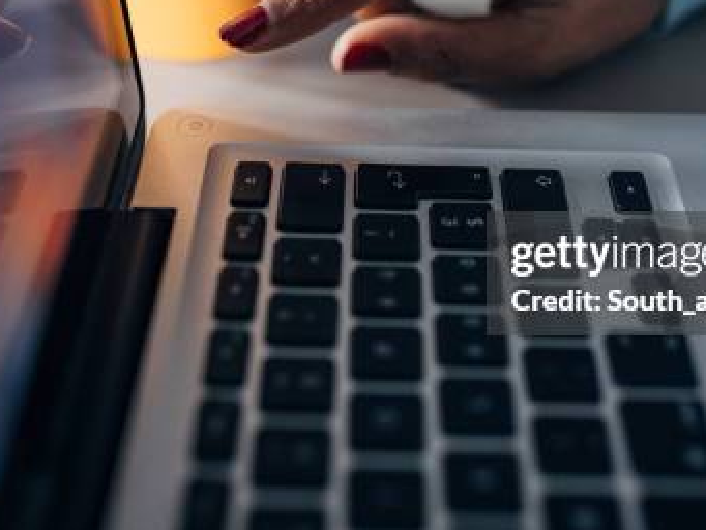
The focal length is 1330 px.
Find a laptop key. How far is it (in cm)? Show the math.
Pixel: (419, 185)
Endpoints: (357, 187), (489, 183)
Apparent span = sqrt((489 - 357)^2 + (187 - 183)^2) = 132 px
True span: about 3.2 cm
Depth = focal length * true span / apparent span = 1330 * 3.2 / 132 = 32.2 cm
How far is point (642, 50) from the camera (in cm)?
41.3
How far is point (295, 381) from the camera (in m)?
0.277
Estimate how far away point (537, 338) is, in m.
0.289
